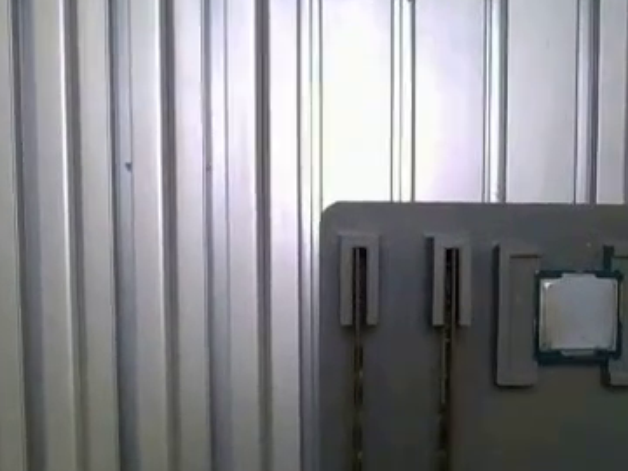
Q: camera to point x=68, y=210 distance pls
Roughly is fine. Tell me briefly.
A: Point x=68, y=210 sits 0.30 m from the camera.
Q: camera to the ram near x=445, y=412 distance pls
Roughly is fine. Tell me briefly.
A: The ram near x=445, y=412 sits 0.28 m from the camera.
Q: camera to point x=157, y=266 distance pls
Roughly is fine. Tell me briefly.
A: Point x=157, y=266 sits 0.30 m from the camera.
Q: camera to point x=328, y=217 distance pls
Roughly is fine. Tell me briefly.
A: Point x=328, y=217 sits 0.29 m from the camera.
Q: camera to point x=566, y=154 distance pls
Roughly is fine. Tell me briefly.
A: Point x=566, y=154 sits 0.29 m from the camera.
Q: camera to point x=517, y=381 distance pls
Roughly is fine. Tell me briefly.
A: Point x=517, y=381 sits 0.27 m from the camera.
